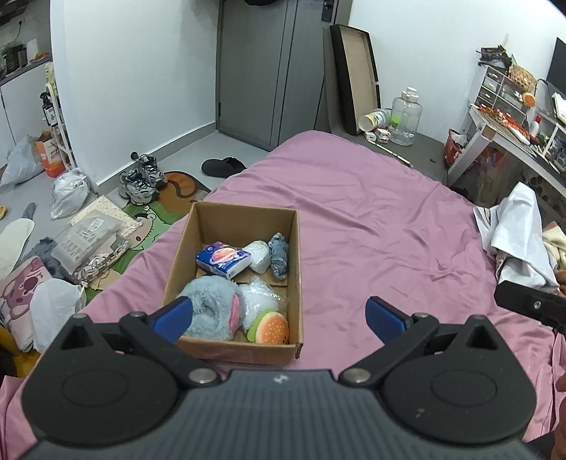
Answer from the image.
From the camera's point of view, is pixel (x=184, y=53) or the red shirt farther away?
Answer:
not in view
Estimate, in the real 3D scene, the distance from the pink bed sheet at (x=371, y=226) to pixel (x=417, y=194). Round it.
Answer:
0.21 meters
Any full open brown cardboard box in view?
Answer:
yes
